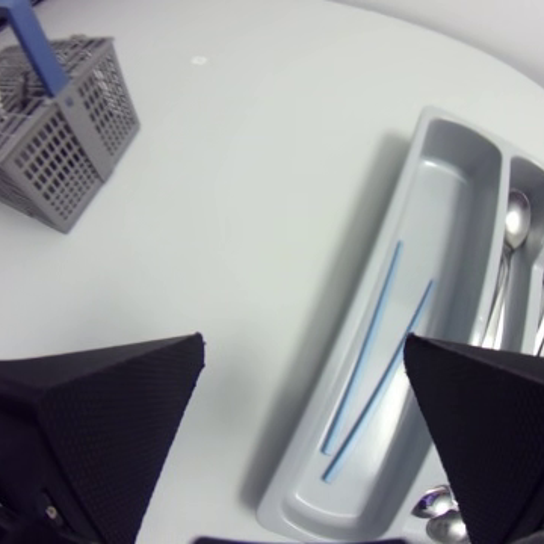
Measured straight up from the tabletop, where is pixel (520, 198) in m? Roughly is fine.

0.03m

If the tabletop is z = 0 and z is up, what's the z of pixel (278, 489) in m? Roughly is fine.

0.04m

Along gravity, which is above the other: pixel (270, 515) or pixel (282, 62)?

pixel (270, 515)

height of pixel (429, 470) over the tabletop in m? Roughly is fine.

0.04m

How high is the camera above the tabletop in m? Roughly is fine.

0.25m

